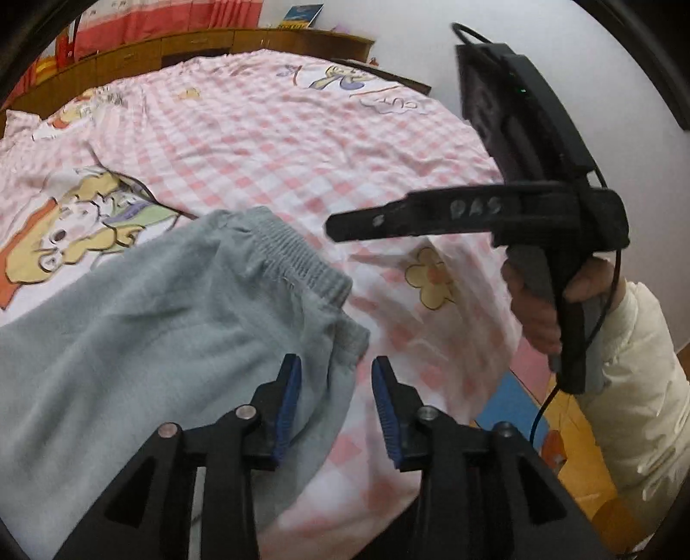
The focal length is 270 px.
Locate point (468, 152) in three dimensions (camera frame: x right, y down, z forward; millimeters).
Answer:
(222, -234, 350)

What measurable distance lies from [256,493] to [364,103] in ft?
1.79

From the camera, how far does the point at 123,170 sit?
0.664 ft

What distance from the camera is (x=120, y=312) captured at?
0.10 meters

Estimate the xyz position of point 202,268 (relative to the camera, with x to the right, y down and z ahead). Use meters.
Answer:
(-0.078, -0.015, 0.141)

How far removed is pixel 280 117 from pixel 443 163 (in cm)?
25.8

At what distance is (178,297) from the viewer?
130 mm

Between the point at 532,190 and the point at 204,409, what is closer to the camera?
the point at 532,190

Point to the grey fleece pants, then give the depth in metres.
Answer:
[142, 336], 0.112 metres

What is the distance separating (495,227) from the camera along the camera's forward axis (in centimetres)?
8.6

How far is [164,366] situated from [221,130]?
31.8cm

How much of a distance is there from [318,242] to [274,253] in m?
0.06

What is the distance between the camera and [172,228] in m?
0.18

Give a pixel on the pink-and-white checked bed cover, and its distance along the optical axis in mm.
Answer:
(268, 142), 292 mm

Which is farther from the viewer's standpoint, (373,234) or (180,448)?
(373,234)

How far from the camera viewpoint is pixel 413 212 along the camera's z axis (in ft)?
0.33

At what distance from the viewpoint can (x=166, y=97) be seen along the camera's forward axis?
1.101ft

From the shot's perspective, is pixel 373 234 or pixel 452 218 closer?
pixel 452 218

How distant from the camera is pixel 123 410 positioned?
0.296 feet
